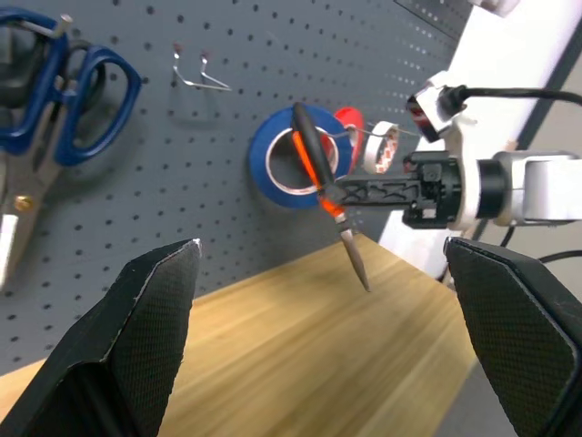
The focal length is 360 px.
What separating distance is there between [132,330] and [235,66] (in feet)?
1.055

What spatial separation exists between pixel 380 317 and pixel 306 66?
341mm

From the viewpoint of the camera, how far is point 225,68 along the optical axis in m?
0.332

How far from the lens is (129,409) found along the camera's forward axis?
63 millimetres

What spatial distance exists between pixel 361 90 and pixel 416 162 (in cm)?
27.0

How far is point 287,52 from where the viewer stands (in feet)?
1.241

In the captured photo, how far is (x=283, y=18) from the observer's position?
1.160ft

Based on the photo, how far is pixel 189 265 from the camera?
97 mm

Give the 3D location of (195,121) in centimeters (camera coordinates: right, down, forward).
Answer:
(-8.7, -9.2, 33.6)

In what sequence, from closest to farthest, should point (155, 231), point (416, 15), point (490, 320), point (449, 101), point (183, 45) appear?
point (490, 320) → point (449, 101) → point (183, 45) → point (155, 231) → point (416, 15)

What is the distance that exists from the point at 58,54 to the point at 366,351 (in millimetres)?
410

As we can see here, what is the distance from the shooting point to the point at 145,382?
0.069 meters

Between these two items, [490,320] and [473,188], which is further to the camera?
[473,188]

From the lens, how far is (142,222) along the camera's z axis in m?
0.351

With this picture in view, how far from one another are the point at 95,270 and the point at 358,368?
0.979ft

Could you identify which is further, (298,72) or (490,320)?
(298,72)

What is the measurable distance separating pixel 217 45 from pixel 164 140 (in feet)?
0.317

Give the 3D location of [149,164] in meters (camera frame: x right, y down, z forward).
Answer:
(-0.126, -0.050, 0.323)

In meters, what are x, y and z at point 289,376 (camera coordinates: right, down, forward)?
(0.001, 0.165, 0.374)

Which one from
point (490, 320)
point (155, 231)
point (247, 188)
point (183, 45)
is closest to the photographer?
point (490, 320)

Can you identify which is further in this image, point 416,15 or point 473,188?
point 416,15

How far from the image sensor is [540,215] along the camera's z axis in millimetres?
253

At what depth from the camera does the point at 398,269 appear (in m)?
0.624
